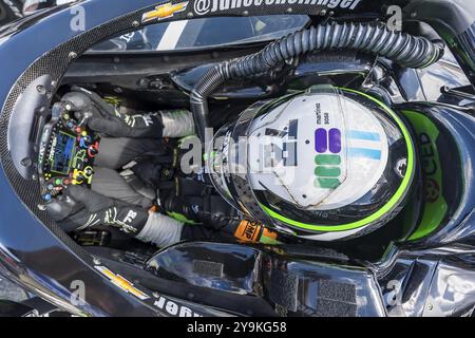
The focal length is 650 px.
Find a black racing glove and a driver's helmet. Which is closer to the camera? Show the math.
Black racing glove: at (95, 211), depth: about 127.8 cm
Driver's helmet: at (317, 164), depth: about 102.7 cm
Comparison: 102.7 < 127.8
Closer: driver's helmet
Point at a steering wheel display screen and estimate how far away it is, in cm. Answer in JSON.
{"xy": [62, 153], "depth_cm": 124.6}
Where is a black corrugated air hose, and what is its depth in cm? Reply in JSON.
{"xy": [316, 42], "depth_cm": 113.5}
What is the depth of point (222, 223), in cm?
134.7
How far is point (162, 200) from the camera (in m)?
1.43
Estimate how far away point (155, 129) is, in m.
1.36
